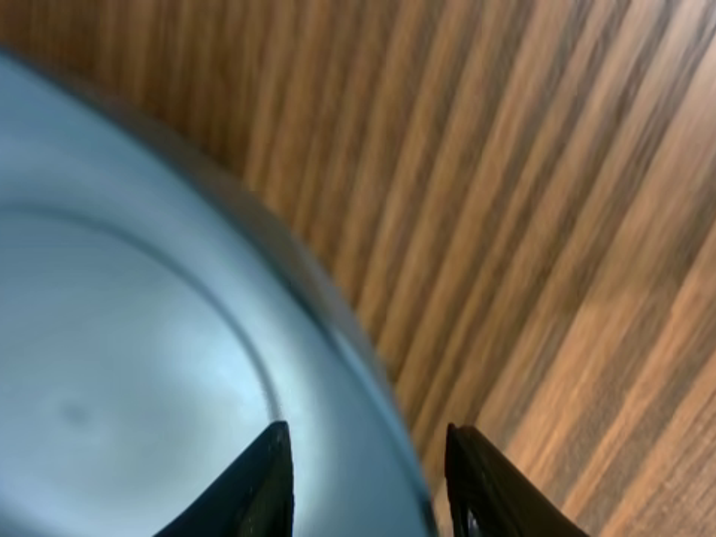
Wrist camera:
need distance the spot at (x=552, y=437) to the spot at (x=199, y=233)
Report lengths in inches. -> The distance from the spot at (x=552, y=437) to the spot at (x=199, y=233) is 4.0 inches.
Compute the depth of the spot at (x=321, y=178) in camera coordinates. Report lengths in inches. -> From the lens, the spot at (x=321, y=178) is about 4.2 inches away.
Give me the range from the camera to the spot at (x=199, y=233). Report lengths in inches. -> The spot at (x=199, y=233) is at a depth of 4.1 inches.
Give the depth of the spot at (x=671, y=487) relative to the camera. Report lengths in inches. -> The distance between the lens and the spot at (x=671, y=487) is 4.9 inches.
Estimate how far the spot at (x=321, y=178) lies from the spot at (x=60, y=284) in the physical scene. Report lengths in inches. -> In the real scene, the spot at (x=60, y=284) and the spot at (x=321, y=178) are separated by 2.6 inches, point to point.
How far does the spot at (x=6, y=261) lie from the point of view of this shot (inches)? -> From the lens, the spot at (x=6, y=261) is about 4.6 inches away.
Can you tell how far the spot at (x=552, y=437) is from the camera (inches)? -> From the lens, the spot at (x=552, y=437) is about 4.8 inches away.
